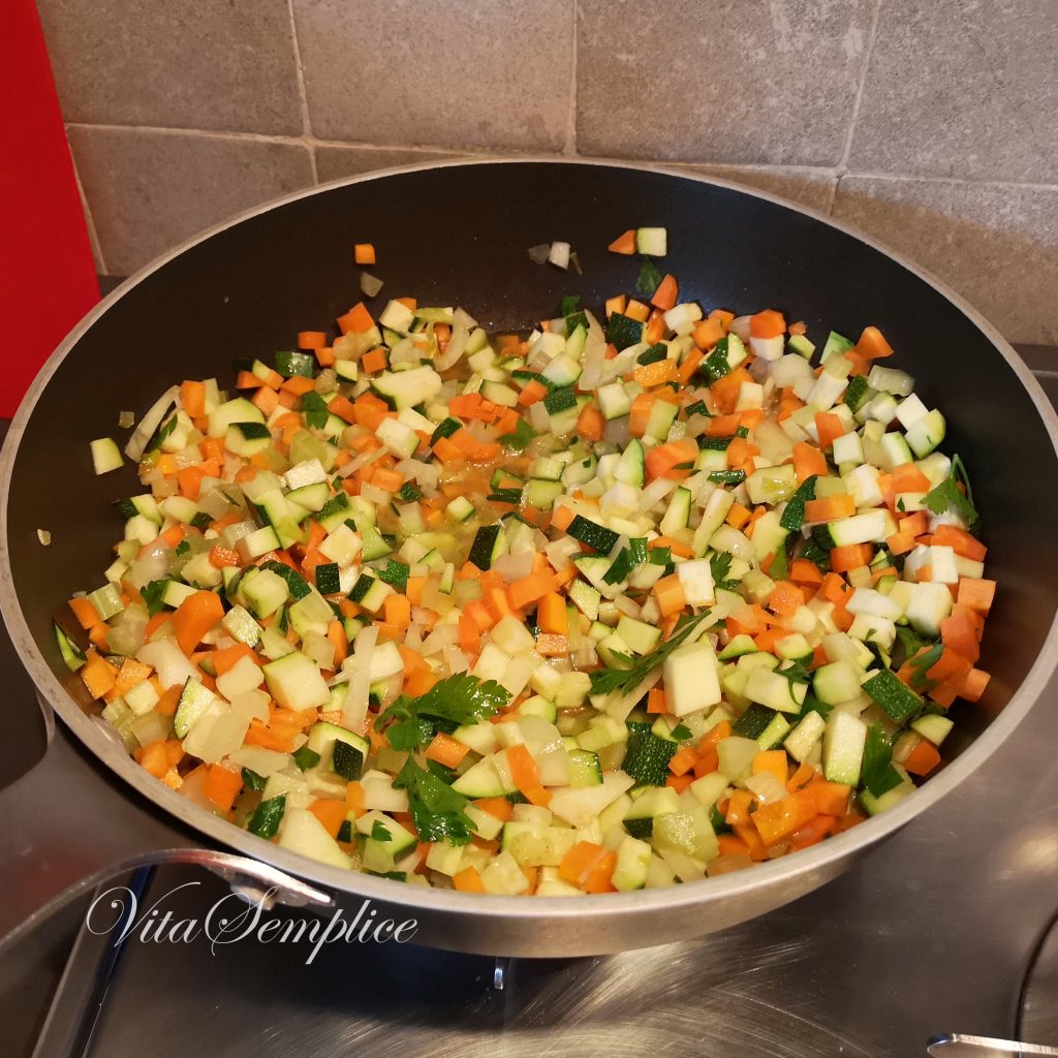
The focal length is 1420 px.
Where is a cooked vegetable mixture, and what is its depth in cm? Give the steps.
Location: (543, 590)
Opposite edges: (55, 628), (982, 571)
Span in pixels = √((982 − 55)² + (628 − 571)²) = 929 px
True span ≈ 24.6 cm
Depth = focal length × true span / span in pixels = 1420 × 24.6 / 929 = 37.6 cm
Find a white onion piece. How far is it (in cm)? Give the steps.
Location: (150, 424)
Opposite edges: (129, 458), (175, 386)
Span in pixels = √((175 − 129)² + (458 − 386)²) = 85 px
True span ≈ 2.4 cm
Depth = focal length × true span / span in pixels = 1420 × 2.4 / 85 = 40.1 cm
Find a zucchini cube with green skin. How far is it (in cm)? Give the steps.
Location: (691, 678)
Opposite edges: (684, 715), (699, 641)
Span in pixels = √((699 − 684)² + (715 − 641)²) = 76 px
True span ≈ 1.9 cm
Depth = focal length × true span / span in pixels = 1420 × 1.9 / 76 = 35.5 cm
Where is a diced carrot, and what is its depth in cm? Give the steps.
Location: (527, 776)
Opposite edges: (512, 746), (543, 807)
Span in pixels = √((543 − 512)² + (807 − 746)²) = 68 px
True span ≈ 1.7 cm
Depth = focal length × true span / span in pixels = 1420 × 1.7 / 68 = 35.5 cm
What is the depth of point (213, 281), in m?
0.405
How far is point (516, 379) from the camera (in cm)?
43.4
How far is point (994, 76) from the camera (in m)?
0.386
